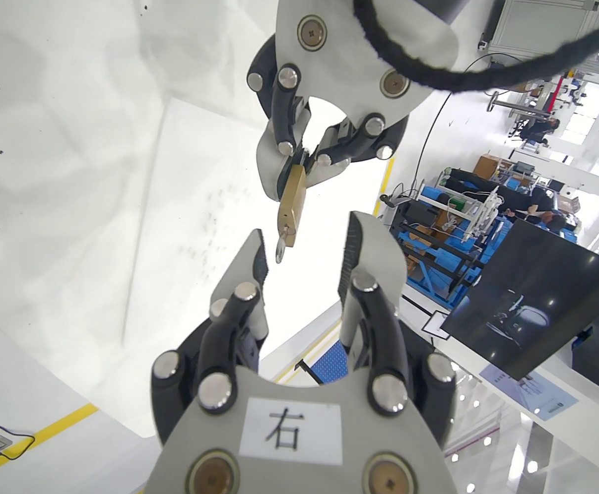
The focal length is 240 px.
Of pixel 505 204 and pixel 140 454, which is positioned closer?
pixel 140 454

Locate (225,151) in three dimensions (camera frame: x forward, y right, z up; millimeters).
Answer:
(237, -75, 100)

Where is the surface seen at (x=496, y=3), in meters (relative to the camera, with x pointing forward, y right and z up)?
(1.914, 1.964, 2.400)

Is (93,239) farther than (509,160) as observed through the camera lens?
No

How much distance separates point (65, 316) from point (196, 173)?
198 millimetres

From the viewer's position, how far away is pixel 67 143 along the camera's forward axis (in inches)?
6.08

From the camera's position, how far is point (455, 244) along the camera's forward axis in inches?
111.69

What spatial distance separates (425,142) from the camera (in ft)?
7.872

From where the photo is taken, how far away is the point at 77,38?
126 millimetres

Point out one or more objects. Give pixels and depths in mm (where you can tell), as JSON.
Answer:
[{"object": "small silver key", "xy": [280, 249]}, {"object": "small brass lock", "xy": [293, 199], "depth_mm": 128}]

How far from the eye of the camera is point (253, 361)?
0.282 feet

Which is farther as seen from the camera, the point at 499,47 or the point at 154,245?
the point at 499,47

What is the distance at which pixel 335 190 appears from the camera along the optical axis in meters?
0.410

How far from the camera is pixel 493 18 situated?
6.566 ft

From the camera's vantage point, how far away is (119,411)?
355 millimetres

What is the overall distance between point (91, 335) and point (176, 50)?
30.3 centimetres

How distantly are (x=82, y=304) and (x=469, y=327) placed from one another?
9.242 feet

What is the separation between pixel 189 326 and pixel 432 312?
3.300 meters
